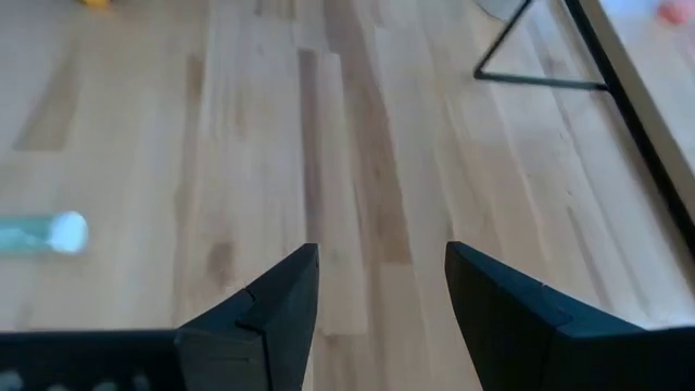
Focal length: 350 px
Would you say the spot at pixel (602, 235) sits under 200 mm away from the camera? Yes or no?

no

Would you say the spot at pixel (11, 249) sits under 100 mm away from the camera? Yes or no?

no

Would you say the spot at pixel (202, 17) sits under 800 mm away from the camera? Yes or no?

yes

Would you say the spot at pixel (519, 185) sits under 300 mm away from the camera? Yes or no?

no

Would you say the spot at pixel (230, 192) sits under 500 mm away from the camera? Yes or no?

yes

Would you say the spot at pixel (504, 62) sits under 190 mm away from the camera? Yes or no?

no

